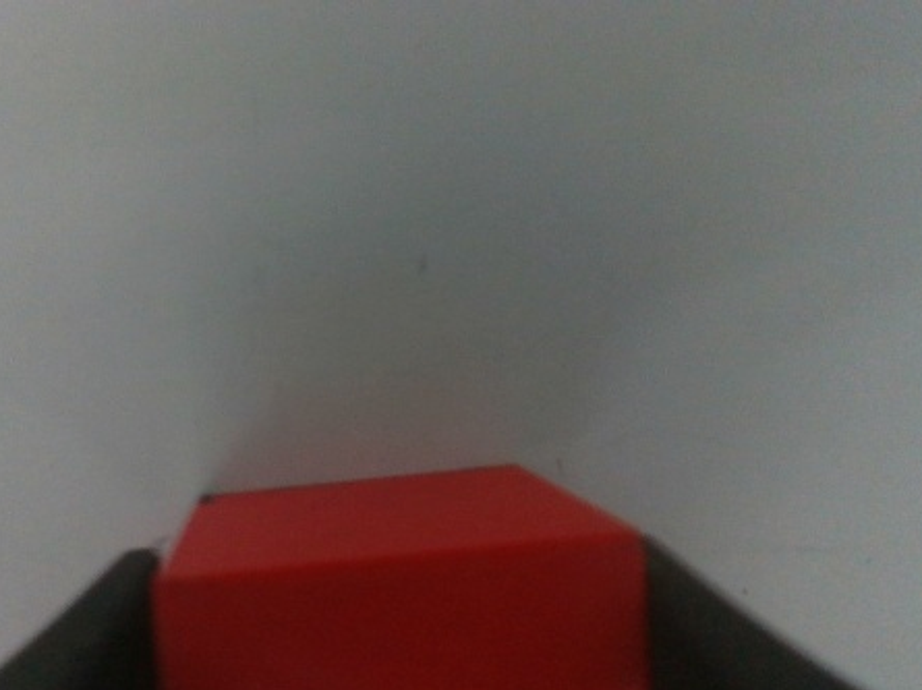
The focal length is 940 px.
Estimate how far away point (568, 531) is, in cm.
11.0
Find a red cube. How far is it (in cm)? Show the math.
Location: (405, 610)
Edges: (154, 606), (643, 606)
Apparent size = 643 − 154 = 489 px
True size ≈ 5.2 cm
Distance from the camera = focal length × true size ÷ apparent size = 940 × 5.2 ÷ 489 = 10.0 cm
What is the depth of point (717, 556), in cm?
15.2
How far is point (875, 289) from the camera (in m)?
0.153
